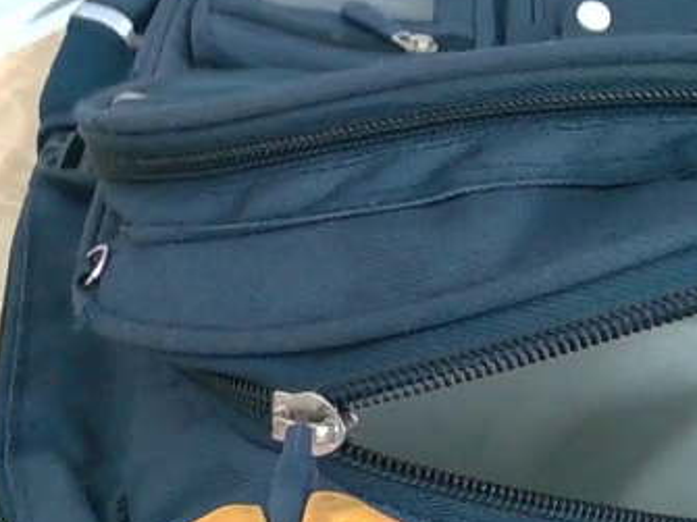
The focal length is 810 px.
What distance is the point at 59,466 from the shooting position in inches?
9.38

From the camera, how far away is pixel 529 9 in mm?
357

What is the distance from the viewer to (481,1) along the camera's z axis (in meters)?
0.359

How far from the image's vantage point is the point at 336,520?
8.5cm

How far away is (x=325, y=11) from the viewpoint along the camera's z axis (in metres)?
0.346

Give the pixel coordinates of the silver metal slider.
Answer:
[308, 419]

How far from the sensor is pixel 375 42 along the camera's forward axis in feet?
1.106

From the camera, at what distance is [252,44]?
32.7 centimetres

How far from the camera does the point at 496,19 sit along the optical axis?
14.16 inches
